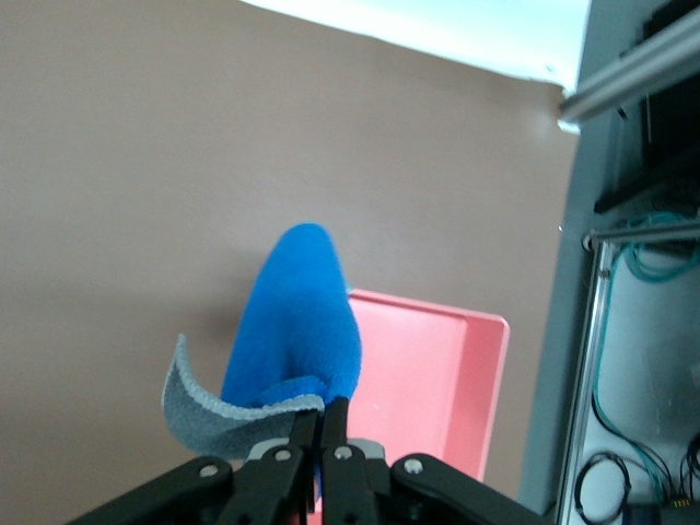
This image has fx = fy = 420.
1. Is the point at 559,489 more remote from the camera than the point at 474,504?
yes
2. Can you measure the point at 559,489 to the point at 514,30?
1.372 meters
3. what depth is the point at 473,84 at
0.615 meters
4. At what distance from the camera does the point at 105,416 appear?
0.538 meters
5. what is distance of the point at 514,30 to the camera
0.624 meters
6. Does the camera see the point at 454,299 at a greater distance than the point at 560,397?
no
7. What's the straight distance from the point at 560,397 over to the point at 474,504?
1.540 meters
